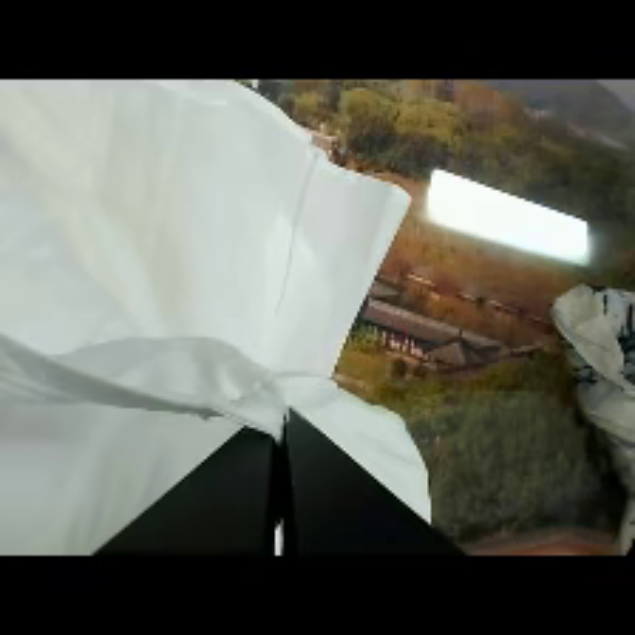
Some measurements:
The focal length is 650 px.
Operator: How much distance separates the camera from the point at (435, 134)? Reply in plain English.
Robot: Around 44.9 centimeters.
Operator: camera to the point at (454, 384) distance pls
Reply in plain English.
Robot: Maybe 47.9 centimeters.
Operator: Depth of the point at (151, 219) from the viewer? Reply in plain English.
Robot: Its depth is about 34.6 centimeters.
Operator: Which is further off, the point at (279, 256) or the point at (571, 202)? Reply in plain English.
Robot: I'd go with the point at (571, 202).
Operator: What distance is the point at (619, 432) from the camera at? Reply in plain English.
Robot: I'd say 53.5 centimeters.
Operator: Based on this photo, what's the distance between the point at (435, 134) and the point at (279, 256)? Reply in plain English.
Robot: Somewhere around 15.5 centimeters.
Operator: Give the depth of the point at (454, 352) relative to the camera. Reply in plain English.
Robot: The camera is 47.6 centimeters from the point at (454, 352).
